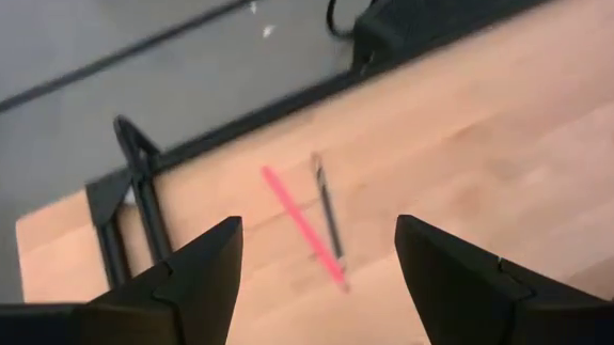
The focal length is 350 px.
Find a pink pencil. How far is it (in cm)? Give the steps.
Location: (328, 261)
Edge pixels: (263, 168), (347, 287)
Span in the image = √((347 − 263)² + (287 − 168)²) = 146 px
True span ≈ 17.4 cm
Distance = focal length × true span ÷ span in the image = 350 × 17.4 ÷ 146 = 41.7 cm
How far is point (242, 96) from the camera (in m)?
1.483
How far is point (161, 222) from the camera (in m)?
0.417
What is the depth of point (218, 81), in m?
1.527
